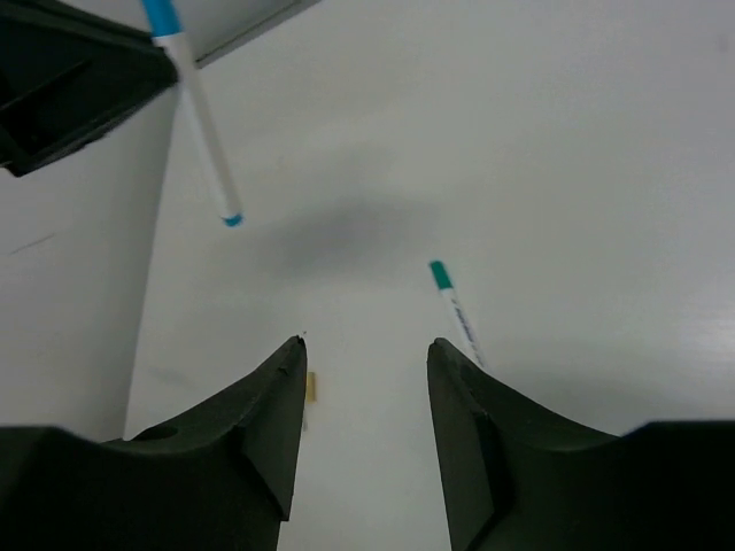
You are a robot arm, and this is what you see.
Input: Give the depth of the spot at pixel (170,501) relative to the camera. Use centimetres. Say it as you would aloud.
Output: Five centimetres.
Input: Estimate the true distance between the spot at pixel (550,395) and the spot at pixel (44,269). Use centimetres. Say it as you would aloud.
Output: Eighty-two centimetres.
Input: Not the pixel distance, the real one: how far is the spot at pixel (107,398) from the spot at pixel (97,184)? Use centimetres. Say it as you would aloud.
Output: Forty centimetres.
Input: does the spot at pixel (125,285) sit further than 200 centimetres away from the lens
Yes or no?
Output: No.
